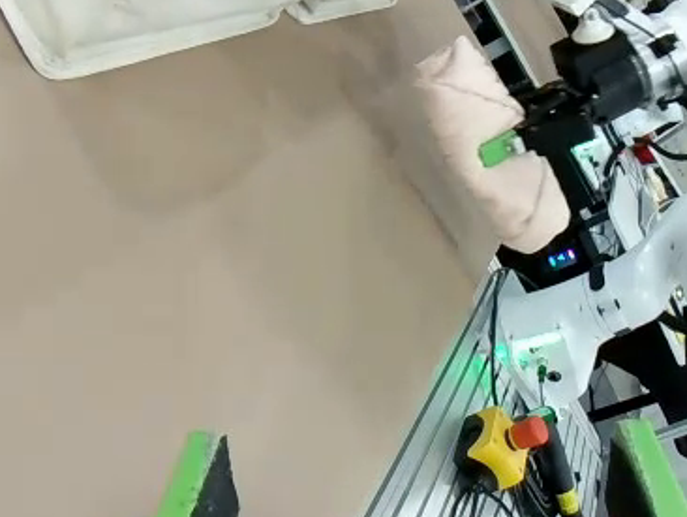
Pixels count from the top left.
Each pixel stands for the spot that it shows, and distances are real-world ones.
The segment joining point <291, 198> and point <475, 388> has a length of 0.511 m.
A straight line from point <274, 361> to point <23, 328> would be 0.163 m long.
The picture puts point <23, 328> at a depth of 0.282 m.
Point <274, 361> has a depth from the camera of 0.405 m.
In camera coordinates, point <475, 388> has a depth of 0.897 m.
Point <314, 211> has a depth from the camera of 0.505 m.
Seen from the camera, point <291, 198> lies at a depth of 0.488 m.
